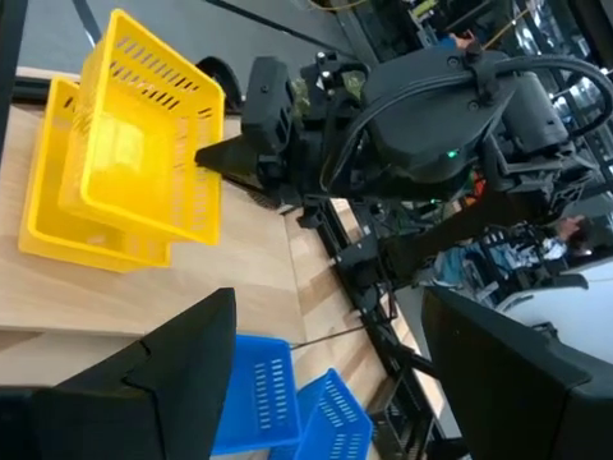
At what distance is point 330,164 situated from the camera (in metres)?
0.287

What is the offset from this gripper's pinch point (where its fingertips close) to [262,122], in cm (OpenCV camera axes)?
(-3.2, -8.4, 13.7)

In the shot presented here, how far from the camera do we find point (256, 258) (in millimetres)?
547

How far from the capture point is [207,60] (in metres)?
0.682

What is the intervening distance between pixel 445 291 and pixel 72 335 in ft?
1.202

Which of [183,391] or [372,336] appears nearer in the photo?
[183,391]

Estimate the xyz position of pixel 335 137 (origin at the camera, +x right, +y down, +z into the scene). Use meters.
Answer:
(0.021, -0.068, 0.305)

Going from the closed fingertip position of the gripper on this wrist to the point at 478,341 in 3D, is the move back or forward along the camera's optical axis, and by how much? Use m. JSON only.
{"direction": "back", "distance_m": 0.029}

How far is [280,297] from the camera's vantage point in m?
0.555

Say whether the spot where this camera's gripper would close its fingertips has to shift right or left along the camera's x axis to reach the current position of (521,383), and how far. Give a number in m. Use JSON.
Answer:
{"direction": "right", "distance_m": 0.029}

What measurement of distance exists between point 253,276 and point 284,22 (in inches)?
129.44

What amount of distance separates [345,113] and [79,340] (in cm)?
30.5

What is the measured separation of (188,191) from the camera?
1.165ft

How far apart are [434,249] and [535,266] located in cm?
188.4

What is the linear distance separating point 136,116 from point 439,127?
0.867 feet

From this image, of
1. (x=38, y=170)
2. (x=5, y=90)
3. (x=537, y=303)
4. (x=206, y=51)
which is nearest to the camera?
(x=5, y=90)

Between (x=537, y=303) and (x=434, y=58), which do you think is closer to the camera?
(x=434, y=58)

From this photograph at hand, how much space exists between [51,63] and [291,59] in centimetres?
209.0

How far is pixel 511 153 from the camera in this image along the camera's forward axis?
297 mm

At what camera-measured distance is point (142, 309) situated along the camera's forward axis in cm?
38.2

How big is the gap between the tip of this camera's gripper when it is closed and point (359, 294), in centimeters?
69.7

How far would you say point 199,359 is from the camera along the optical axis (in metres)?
0.075

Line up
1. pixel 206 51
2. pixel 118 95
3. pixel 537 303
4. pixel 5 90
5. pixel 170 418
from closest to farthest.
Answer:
pixel 170 418 < pixel 5 90 < pixel 118 95 < pixel 206 51 < pixel 537 303

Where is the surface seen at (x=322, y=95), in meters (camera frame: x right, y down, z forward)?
(0.012, -0.103, 0.318)

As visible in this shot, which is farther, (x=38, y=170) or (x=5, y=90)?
(x=38, y=170)

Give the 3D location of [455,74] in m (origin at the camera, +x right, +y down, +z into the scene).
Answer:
(0.081, -0.085, 0.228)

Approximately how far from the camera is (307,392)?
0.558 meters
